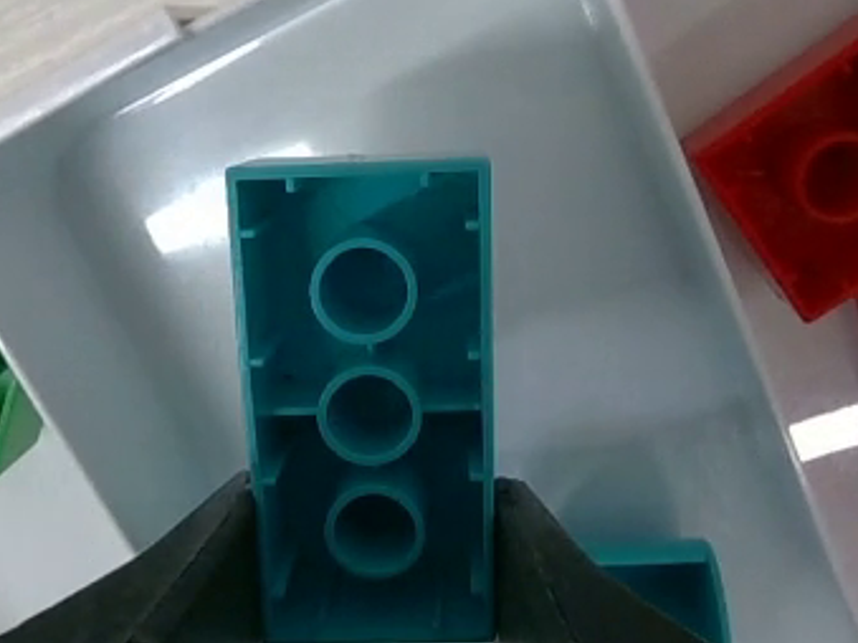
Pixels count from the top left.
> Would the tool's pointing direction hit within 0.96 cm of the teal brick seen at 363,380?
No
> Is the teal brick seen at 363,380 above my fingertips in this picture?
Yes
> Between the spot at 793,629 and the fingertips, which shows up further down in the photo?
The spot at 793,629
